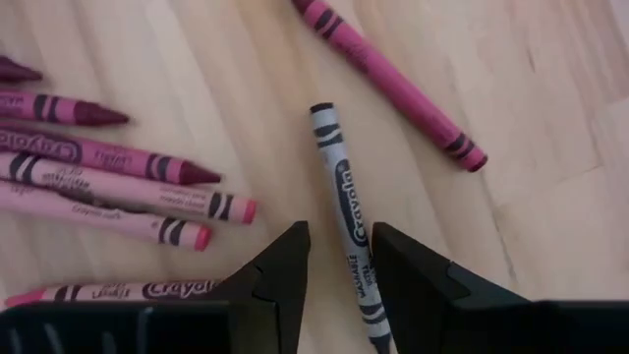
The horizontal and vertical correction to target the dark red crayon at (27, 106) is 3.8 inches to the left and 1.7 inches up.
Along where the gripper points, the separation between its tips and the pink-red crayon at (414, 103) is 0.3 inches.
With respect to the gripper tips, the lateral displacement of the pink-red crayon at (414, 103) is 0.8 inches to the right.
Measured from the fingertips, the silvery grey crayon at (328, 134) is 1.3 inches away.
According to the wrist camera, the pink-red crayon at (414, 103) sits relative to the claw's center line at 1.7 inches up.
